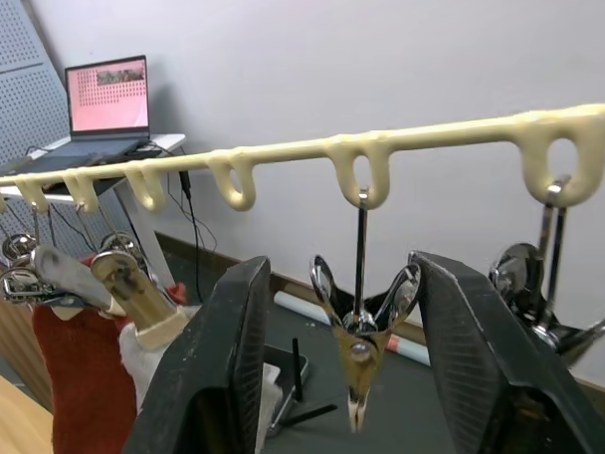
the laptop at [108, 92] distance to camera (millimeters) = 1093
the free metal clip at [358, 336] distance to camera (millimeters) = 102
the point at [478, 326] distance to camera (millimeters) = 66
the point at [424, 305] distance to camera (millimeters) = 96
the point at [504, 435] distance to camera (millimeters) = 62
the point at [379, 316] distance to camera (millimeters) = 102
